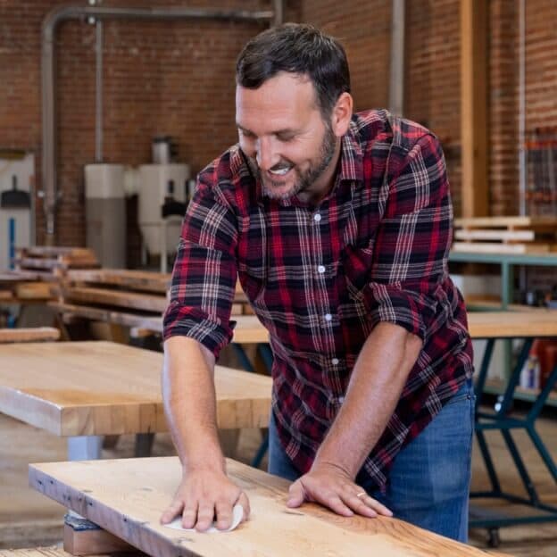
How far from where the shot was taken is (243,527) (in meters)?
2.71

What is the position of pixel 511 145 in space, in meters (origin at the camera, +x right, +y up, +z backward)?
(1.79, 1.02, -13.38)

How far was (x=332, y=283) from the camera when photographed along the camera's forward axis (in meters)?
3.14

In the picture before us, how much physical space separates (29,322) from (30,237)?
3.80 metres

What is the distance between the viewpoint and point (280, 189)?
2.91 metres

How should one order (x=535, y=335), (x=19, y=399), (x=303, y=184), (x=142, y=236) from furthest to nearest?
1. (x=142, y=236)
2. (x=535, y=335)
3. (x=19, y=399)
4. (x=303, y=184)

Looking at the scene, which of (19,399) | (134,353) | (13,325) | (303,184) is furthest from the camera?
(13,325)

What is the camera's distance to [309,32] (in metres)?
2.93

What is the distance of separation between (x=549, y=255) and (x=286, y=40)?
9.00 meters

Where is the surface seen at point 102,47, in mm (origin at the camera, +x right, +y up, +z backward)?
(-1793, 2347, -17716)

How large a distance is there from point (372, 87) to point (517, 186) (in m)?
2.64

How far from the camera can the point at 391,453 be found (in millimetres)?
3222

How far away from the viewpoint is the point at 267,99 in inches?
111

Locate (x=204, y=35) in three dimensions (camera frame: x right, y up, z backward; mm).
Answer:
(-761, 2515, -18011)

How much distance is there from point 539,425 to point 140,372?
6.71m

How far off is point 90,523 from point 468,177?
35.4 feet

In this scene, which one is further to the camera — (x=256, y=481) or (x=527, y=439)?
(x=527, y=439)

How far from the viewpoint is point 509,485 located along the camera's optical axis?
8830 mm

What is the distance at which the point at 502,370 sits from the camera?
1249 centimetres

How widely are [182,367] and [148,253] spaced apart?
14.4m

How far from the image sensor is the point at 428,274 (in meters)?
3.10

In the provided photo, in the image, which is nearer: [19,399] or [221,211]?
[221,211]
